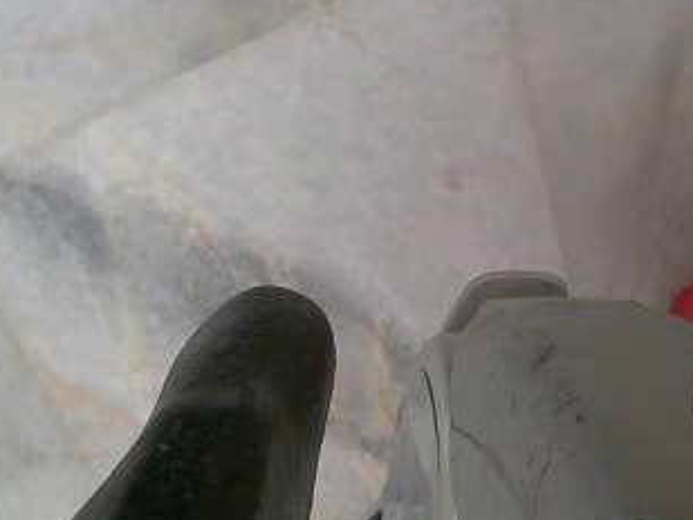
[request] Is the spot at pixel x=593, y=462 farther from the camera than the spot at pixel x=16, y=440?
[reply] no
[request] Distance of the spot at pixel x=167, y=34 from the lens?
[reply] 57 cm
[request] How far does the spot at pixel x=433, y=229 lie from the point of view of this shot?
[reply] 56 cm
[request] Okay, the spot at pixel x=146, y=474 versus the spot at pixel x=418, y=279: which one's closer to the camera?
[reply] the spot at pixel x=146, y=474
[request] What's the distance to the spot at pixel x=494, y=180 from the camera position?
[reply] 56 cm
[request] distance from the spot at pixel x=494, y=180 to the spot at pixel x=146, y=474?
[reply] 51 cm
